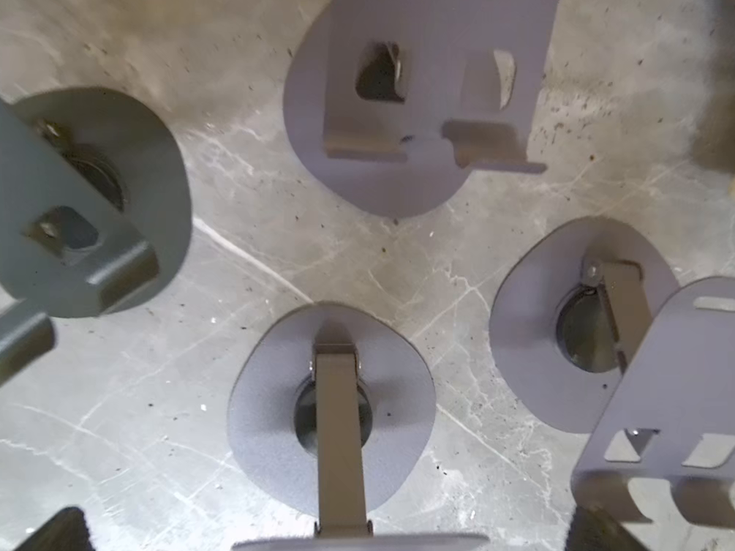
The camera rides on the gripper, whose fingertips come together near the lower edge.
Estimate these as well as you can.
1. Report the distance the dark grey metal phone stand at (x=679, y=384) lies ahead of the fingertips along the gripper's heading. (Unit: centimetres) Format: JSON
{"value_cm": 5.8}
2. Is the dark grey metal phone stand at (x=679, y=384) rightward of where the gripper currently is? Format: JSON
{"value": true}
